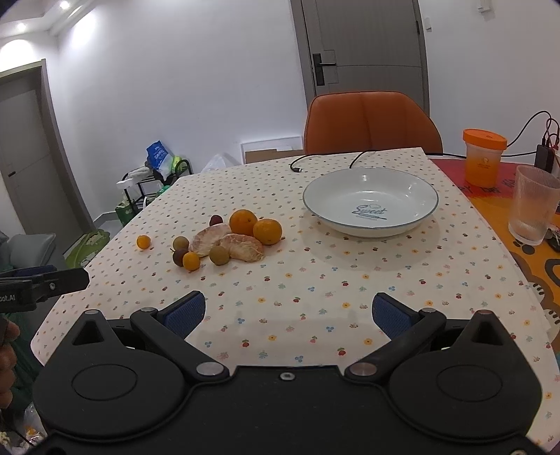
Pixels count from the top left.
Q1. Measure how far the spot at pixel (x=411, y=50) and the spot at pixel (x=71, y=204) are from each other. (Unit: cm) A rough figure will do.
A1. 342 centimetres

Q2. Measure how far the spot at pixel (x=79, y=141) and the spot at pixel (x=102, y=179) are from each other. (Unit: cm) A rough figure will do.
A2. 52 centimetres

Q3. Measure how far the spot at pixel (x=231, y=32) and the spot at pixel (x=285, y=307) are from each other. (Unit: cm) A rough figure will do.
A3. 194 centimetres

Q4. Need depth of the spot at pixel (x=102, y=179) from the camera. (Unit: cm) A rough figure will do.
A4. 220 centimetres

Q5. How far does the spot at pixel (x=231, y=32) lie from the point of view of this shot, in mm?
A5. 1429 millimetres

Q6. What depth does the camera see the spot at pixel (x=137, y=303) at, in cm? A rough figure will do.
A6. 30 centimetres

